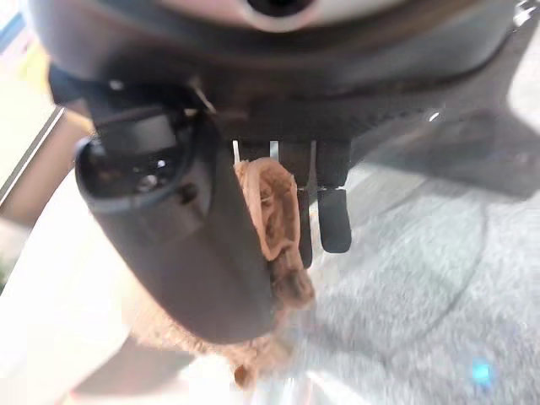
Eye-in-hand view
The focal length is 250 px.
- deeper of the spot at pixel (267, 283) and the spot at pixel (424, 357): the spot at pixel (424, 357)
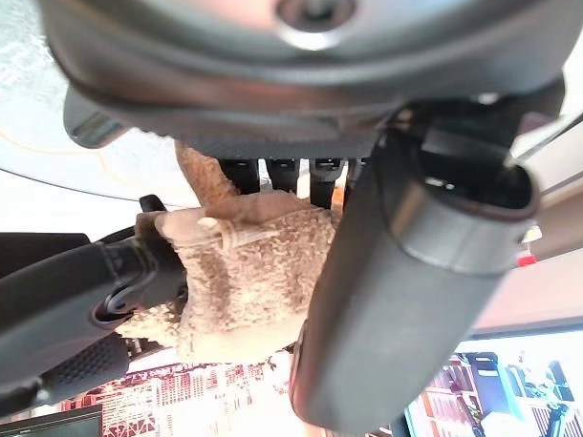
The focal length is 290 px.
- deeper of the spot at pixel (168, 131) and the spot at pixel (336, 50): the spot at pixel (168, 131)
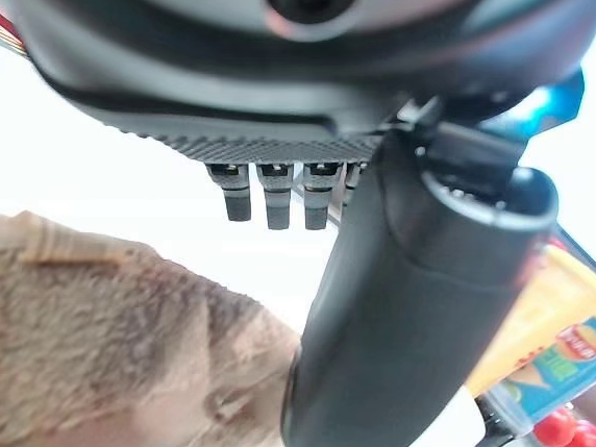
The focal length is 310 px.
- deeper of the spot at pixel (293, 419) and the spot at pixel (435, 167): the spot at pixel (293, 419)
